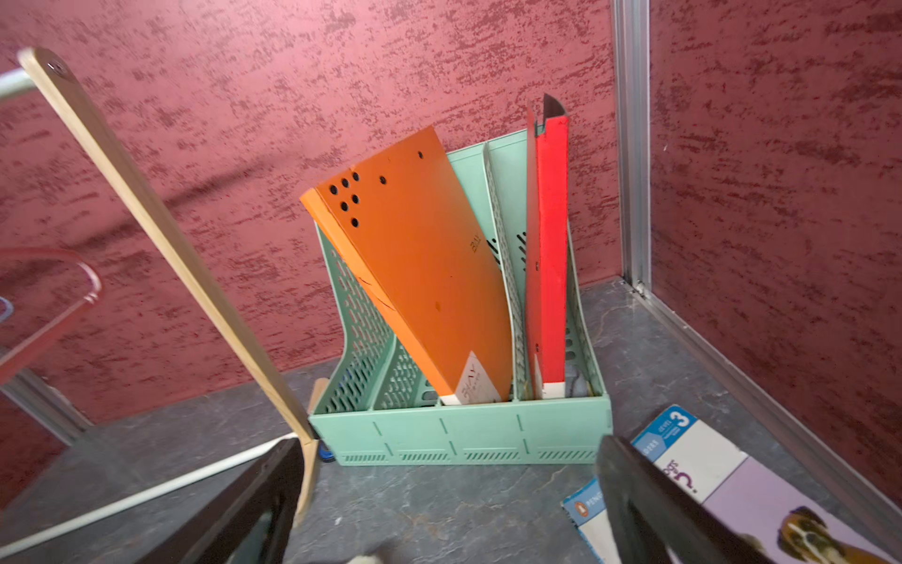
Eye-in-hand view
left/right distance from the fingertips to the dog book at (392, 212)
a: right by 5.4 centimetres b: left by 5.4 centimetres
-> b: left by 5.4 centimetres
how far is the dog book at (392, 212) in front of gripper along the direction its pointing
a: 24.1 centimetres b: 83.0 centimetres c: 44.7 centimetres
-> a: 24.1 centimetres
